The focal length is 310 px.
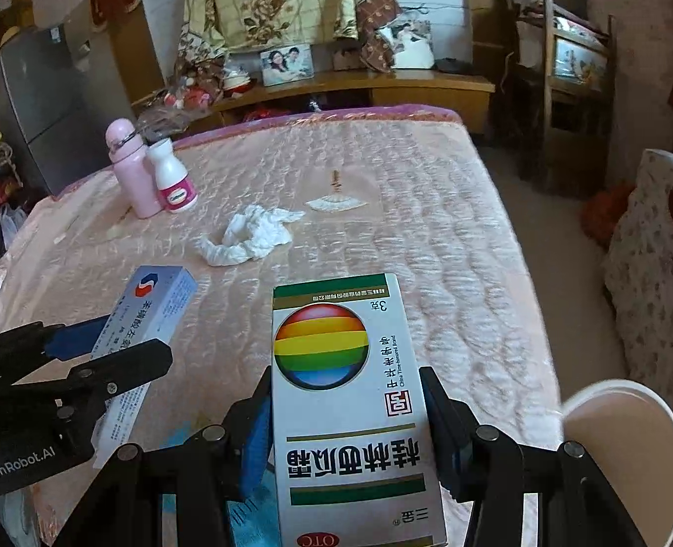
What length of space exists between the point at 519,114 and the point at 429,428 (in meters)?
1.523

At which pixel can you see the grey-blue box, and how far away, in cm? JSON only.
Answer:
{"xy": [154, 297], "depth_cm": 14.0}

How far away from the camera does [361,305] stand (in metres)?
0.112

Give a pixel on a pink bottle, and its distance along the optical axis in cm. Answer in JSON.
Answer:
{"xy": [131, 174], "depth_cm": 36.0}

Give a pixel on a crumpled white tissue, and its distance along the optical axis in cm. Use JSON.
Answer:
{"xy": [250, 236], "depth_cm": 28.6}

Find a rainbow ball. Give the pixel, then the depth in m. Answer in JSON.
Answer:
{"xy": [336, 342], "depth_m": 0.103}

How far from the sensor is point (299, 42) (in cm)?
117.5

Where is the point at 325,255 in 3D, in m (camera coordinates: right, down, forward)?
(-0.011, -0.016, 0.284)

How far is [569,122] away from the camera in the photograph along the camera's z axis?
893 mm

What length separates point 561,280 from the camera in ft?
2.464

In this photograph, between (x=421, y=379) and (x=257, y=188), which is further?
(x=257, y=188)

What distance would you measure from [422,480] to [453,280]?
0.194 metres

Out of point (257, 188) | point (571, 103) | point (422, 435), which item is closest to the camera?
point (422, 435)

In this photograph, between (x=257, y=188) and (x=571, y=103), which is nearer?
(x=257, y=188)

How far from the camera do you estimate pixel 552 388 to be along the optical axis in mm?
163

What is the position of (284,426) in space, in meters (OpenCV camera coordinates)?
(-0.017, 0.048, 0.086)

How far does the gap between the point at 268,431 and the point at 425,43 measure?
1668 millimetres

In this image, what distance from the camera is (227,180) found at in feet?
1.462

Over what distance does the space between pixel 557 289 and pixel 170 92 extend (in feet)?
6.296

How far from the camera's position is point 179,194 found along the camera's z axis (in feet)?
1.255

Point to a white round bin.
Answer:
(633, 441)

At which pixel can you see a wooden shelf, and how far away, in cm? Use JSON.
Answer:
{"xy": [356, 82], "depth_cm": 114.6}

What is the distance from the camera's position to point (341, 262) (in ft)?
0.903
